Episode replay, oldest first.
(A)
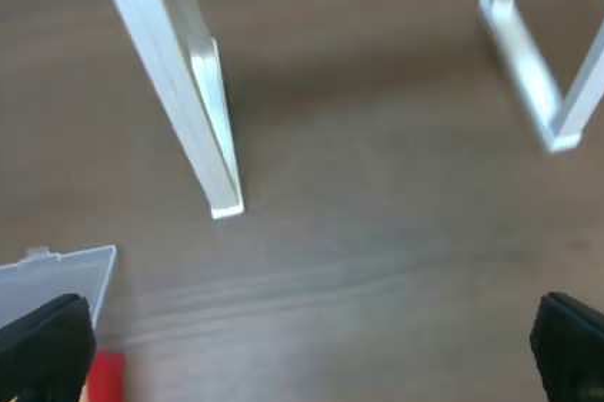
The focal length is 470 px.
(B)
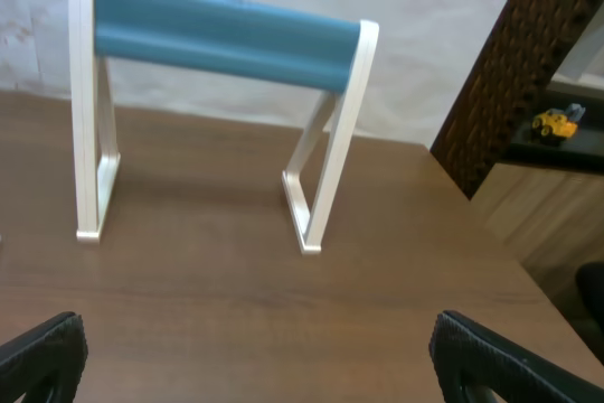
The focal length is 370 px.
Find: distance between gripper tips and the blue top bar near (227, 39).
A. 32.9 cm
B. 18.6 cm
A

